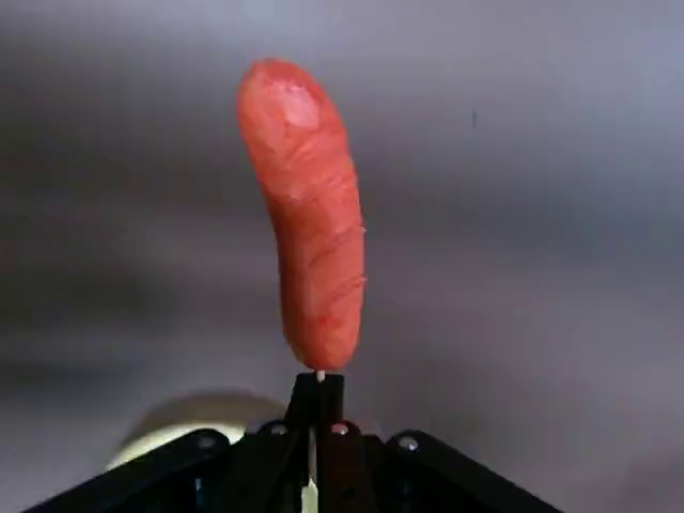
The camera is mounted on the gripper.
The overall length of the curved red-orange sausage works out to 3 inches.
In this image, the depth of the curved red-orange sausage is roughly 4 inches.
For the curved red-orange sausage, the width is 1 inch.
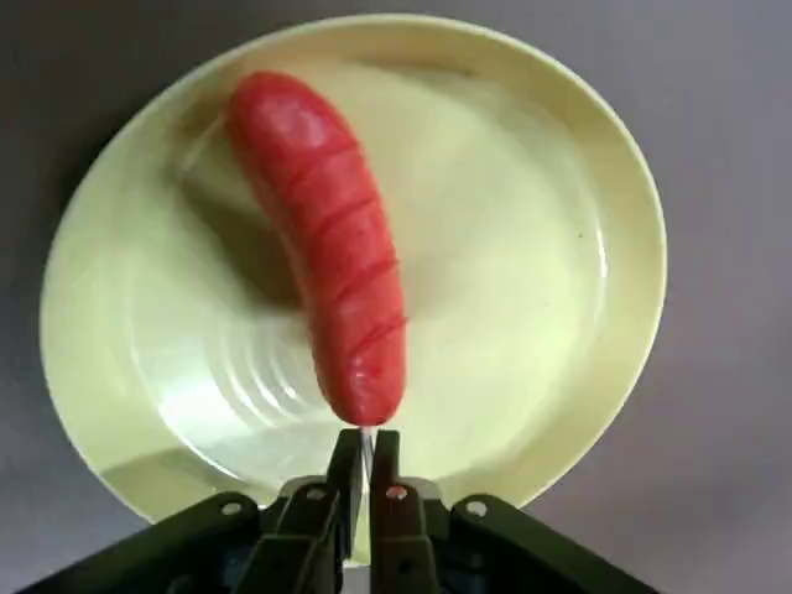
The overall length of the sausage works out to 4 inches.
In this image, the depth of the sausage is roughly 4 inches.
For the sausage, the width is 1 inch.
